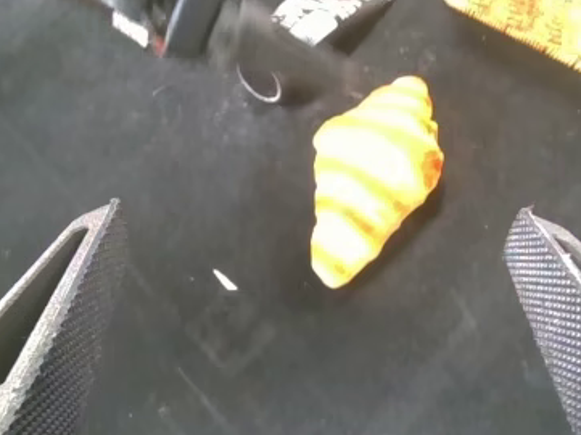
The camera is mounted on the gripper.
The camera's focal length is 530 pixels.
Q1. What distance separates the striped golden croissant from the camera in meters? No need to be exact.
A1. Roughly 0.32 m from the viewpoint.

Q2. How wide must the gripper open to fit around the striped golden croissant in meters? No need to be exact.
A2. roughly 0.08 m

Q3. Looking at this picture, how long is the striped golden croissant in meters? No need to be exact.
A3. Around 0.12 m long.

